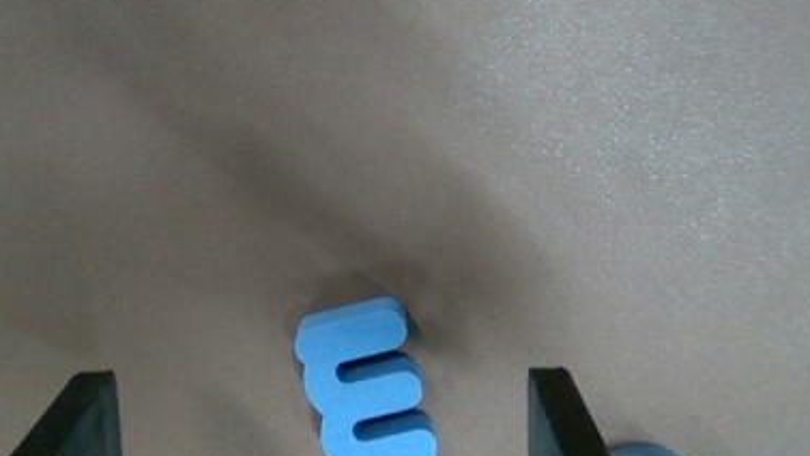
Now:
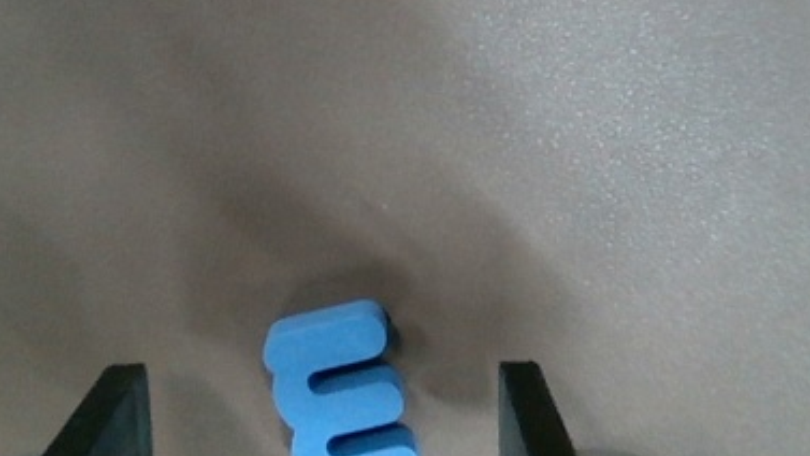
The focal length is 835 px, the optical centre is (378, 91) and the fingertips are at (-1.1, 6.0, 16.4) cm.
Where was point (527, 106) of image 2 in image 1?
[533, 120]
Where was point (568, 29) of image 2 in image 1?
[569, 49]
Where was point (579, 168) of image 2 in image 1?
[580, 176]
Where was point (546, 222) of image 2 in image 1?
[550, 225]
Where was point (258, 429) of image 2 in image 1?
[288, 414]
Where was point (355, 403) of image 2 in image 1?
[378, 390]
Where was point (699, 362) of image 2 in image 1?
[691, 351]
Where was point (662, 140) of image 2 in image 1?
[656, 150]
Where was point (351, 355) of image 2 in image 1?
[374, 347]
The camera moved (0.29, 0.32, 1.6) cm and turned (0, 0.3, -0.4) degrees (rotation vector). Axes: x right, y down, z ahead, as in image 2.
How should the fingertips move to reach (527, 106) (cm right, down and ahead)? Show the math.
Same point in image 1: (533, 120)
Lens distortion: small
With the camera's turn undone = (533, 120) rotated by (0, -0.3, 0.4) degrees = (528, 121)
Disparity in y = 121 - 106 = 15 px
Pixels from centre = 121 - 91 = 30 px
Depth = (focal length * move down - pixels from centre * move ahead) / disparity = (835 * 0.32 - 30 * 1.6) / 15 = (267.2 - 48) / 15 = 219.2 / 15 = 14.6 cm
Right of the camera = (x - centre x) * depth / focal length = (527 - 378) * 14.6 / 835 = 2.6 cm
Down from the camera = (y - centre y) * depth / focal length = (106 - 91) * 14.6 / 835 = 0.3 cm
From the fingertips = (right, down, depth) - fingertips = (2.6, 0.3, 14.6) - (-1.1, 6.0, 16.4) = (3.7, -5.7, -1.8) cm
Between the fingers? no
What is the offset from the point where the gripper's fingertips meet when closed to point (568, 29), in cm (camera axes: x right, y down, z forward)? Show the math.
Same point in image 1: (569, 49)
Lens distortion: small
With the camera's turn undone = (569, 49) rotated by (0, -0.3, 0.4) degrees = (565, 50)
Disparity in y = 50 - 29 = 21 px
Pixels from centre = 50 - 91 = -41 px
Depth = (focal length * move down - pixels from centre * move ahead) / disparity = (835 * 0.32 - (-41) * 1.6) / 21 = (267.2 - (-65.6)) / 21 = 332.8 / 21 = 15.8 cm
Right of the camera = (x - centre x) * depth / focal length = (568 - 378) * 15.8 / 835 = 3.6 cm
Down from the camera = (y - centre y) * depth / focal length = (29 - 91) * 15.8 / 835 = -1.2 cm
From the fingertips = (right, down, depth) - fingertips = (3.6, -1.2, 15.8) - (-1.1, 6.0, 16.4) = (4.7, -7.2, -0.6) cm
Between the fingers? no
